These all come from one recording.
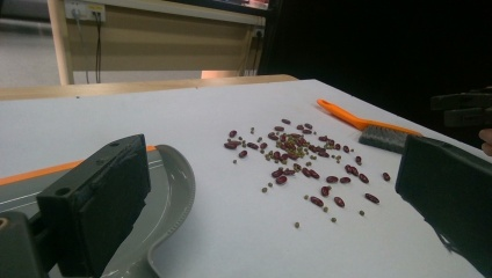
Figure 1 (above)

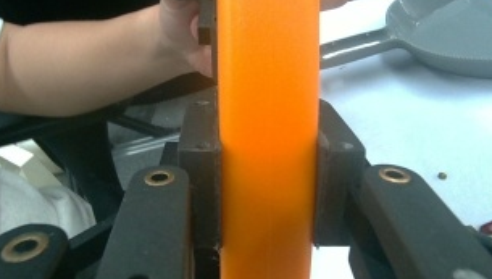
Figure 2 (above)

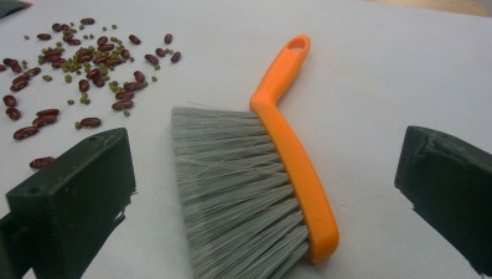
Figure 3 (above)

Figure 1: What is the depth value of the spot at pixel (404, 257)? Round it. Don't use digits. twenty-two centimetres
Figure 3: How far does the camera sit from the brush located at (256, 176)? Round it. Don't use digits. sixteen centimetres
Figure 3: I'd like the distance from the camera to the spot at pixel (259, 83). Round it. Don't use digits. twenty-four centimetres
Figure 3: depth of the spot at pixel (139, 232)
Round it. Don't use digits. fifteen centimetres
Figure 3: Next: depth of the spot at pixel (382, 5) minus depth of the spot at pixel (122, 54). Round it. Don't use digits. seven centimetres
